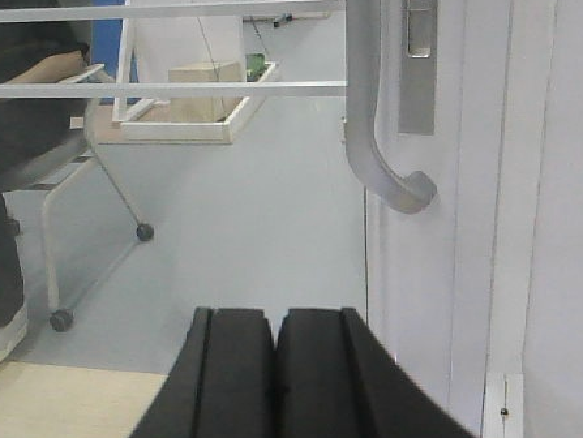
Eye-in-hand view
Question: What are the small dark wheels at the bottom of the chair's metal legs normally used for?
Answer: Rolling the chair around

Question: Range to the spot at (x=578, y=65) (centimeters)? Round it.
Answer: 48 centimeters

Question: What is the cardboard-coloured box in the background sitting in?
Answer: A white tray

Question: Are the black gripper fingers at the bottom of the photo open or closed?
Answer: Almost fully closed

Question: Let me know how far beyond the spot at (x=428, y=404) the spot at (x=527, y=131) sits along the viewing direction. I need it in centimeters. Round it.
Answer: 41 centimeters

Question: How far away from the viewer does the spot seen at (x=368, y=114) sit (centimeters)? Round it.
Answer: 45 centimeters

